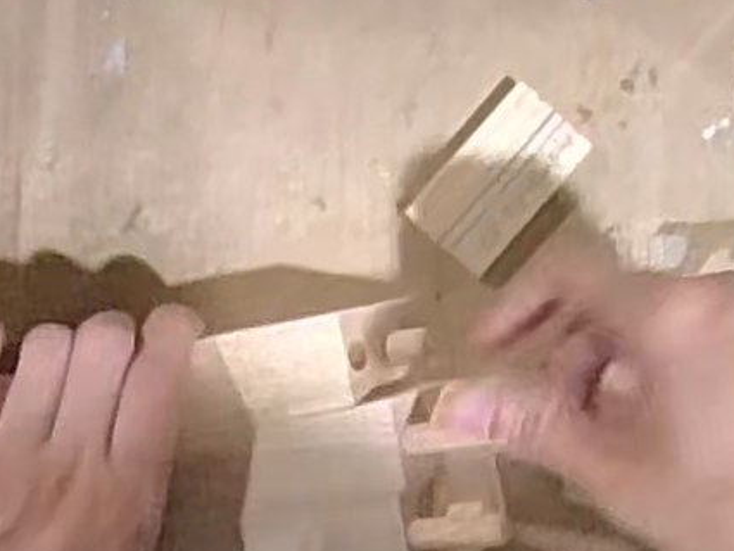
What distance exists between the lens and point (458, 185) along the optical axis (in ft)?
1.437

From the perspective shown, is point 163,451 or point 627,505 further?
point 163,451

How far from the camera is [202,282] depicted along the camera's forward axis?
0.433 metres

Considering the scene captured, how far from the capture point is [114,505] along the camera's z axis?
0.357 metres

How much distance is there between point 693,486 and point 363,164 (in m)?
0.177

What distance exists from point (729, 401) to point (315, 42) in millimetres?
203

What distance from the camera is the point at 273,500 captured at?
1.277 ft

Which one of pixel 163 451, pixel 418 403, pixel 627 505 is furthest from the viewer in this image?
pixel 418 403

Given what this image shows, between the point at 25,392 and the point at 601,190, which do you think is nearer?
the point at 25,392

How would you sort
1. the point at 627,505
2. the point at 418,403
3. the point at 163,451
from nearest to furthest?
the point at 627,505 < the point at 163,451 < the point at 418,403

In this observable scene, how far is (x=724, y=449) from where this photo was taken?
1.032 ft

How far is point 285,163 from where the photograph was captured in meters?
0.436

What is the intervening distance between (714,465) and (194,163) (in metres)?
0.210

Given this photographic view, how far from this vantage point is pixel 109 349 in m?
0.371

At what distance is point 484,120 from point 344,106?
2.01 inches

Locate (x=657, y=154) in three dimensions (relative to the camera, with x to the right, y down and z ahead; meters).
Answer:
(0.108, -0.045, 0.457)

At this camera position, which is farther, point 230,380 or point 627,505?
point 230,380

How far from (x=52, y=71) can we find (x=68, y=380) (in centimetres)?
12.0

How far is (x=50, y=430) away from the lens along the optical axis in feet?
1.182

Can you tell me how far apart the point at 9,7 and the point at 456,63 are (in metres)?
0.161

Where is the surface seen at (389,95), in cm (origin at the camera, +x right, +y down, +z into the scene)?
(0.8, -6.5, 44.3)

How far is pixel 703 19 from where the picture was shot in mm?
459

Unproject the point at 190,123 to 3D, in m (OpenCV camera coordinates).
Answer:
(-0.063, -0.054, 0.431)
